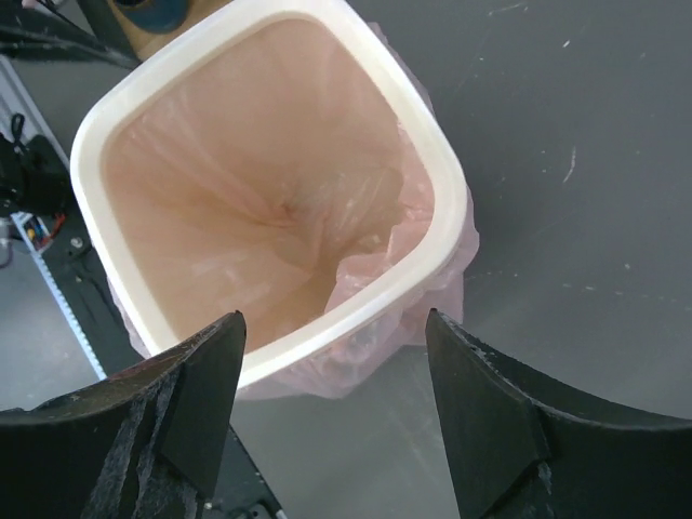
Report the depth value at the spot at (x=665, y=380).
42.0 centimetres
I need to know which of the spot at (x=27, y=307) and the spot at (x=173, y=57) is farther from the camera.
The spot at (x=27, y=307)
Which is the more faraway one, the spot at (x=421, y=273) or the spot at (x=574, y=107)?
The spot at (x=574, y=107)
